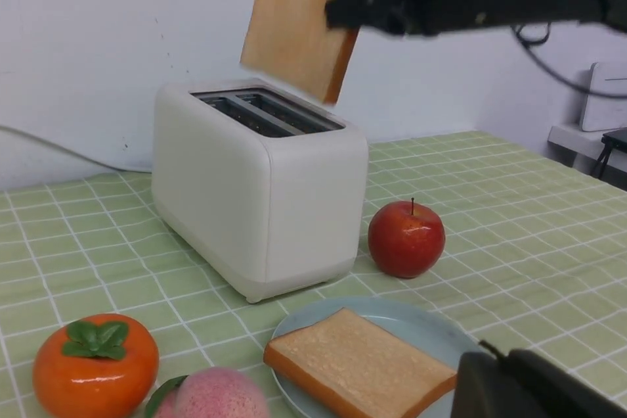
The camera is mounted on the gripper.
depth reading for the apple located at [408, 237] (cm) ... 60.1
width across the apple located at [408, 237] (cm) ... 8.0
dist the apple located at [408, 237] to the persimmon located at [95, 365] (cm) ... 34.0
camera depth of the persimmon (cm) ... 39.6
grip width for the persimmon (cm) ... 8.5
